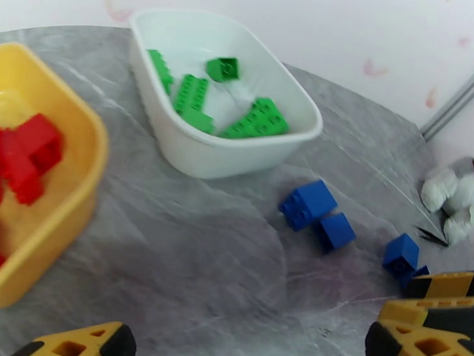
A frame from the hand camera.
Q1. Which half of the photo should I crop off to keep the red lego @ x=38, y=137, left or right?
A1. Right.

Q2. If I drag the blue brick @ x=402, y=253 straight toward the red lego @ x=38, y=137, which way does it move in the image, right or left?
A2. Left.

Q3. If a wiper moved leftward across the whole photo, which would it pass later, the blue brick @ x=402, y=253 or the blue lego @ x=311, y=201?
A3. The blue lego.

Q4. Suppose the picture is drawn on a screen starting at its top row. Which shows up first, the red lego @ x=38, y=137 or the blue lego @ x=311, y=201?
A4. The red lego.

